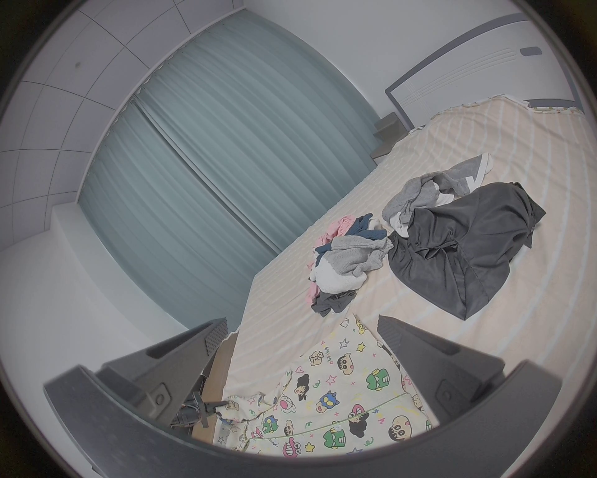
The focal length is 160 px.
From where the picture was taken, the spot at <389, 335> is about 0.084 metres away.
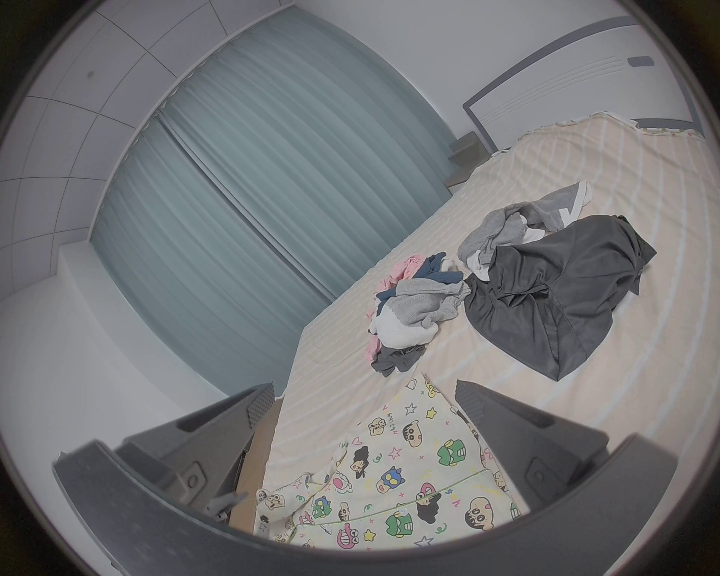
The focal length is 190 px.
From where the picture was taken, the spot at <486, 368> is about 0.299 metres away.
